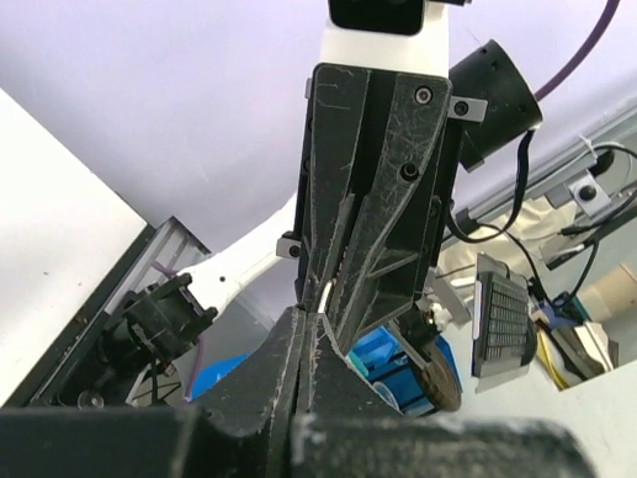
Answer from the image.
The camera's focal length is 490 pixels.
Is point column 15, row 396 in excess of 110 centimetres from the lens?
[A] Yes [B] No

[B] No

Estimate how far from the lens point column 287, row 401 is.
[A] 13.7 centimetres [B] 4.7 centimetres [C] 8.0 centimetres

[C] 8.0 centimetres

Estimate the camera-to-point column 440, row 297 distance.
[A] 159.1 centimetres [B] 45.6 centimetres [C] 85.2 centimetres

[C] 85.2 centimetres

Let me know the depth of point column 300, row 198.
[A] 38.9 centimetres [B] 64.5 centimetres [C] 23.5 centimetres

[C] 23.5 centimetres

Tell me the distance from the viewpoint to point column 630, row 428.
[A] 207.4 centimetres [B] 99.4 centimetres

[A] 207.4 centimetres

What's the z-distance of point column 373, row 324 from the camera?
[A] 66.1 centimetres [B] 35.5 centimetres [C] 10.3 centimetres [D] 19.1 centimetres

[D] 19.1 centimetres

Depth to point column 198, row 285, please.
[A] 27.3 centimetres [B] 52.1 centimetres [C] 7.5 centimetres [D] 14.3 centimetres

[B] 52.1 centimetres

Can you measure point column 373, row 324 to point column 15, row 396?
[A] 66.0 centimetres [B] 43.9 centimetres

[B] 43.9 centimetres

